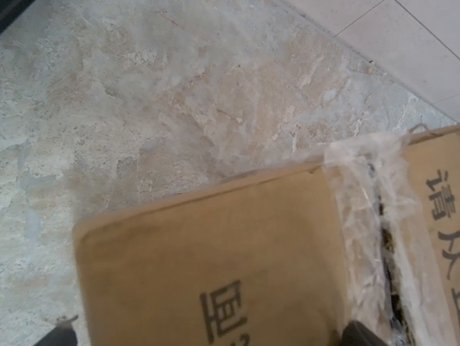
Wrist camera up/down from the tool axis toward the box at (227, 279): up
